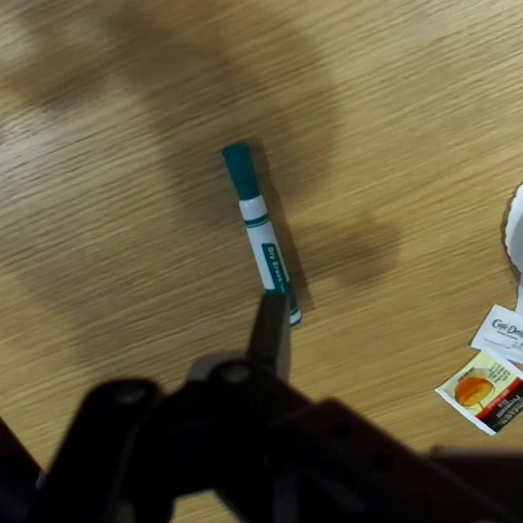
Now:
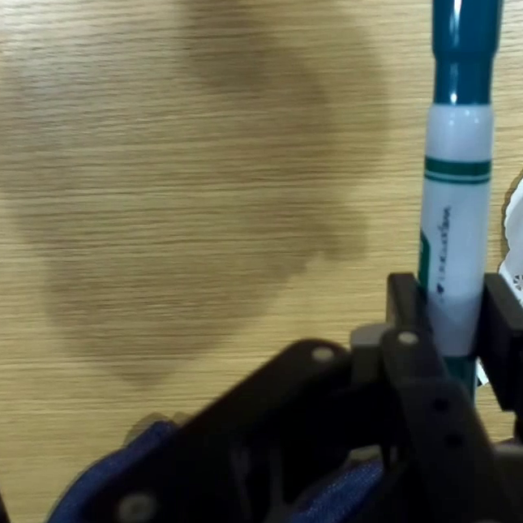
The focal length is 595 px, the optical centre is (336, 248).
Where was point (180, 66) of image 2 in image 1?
[180, 217]
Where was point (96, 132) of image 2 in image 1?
[129, 292]
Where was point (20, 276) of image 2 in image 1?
hidden
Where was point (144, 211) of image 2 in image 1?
[191, 341]
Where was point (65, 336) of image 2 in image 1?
hidden
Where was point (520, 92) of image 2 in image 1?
[481, 139]
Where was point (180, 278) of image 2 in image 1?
hidden
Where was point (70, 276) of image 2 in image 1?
hidden
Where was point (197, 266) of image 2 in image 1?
hidden
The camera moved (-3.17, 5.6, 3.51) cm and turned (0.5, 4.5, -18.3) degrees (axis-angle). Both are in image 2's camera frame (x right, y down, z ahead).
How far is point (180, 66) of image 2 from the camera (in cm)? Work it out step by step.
Same point in image 1: (180, 217)
Lens distortion: small
Corrected for the turn = (180, 217) rotated by (-0.5, -4.5, 18.3) degrees = (147, 165)
Disparity in y = 165 - 66 = 99 px
Pixels from centre = 165 - 248 = -83 px
Depth = (focal length × move down - pixels from centre × move ahead) / disparity = (595 × 5.6 - (-83) × 3.51) / 99 = (3332 - (-291.33)) / 99 = 3623.33 / 99 = 36.6 cm
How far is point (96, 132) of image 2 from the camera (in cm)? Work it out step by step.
Same point in image 1: (129, 292)
Lens distortion: small
Corrected for the turn = (129, 292) rotated by (-0.5, -4.5, 18.3) degrees = (71, 222)
Disparity in y = 222 - 132 = 90 px
Pixels from centre = 222 - 248 = -26 px
Depth = (focal length × move down - pixels from centre × move ahead) / disparity = (595 × 5.6 - (-26) × 3.51) / 90 = (3332 - (-91.26)) / 90 = 3423.26 / 90 = 38.0 cm
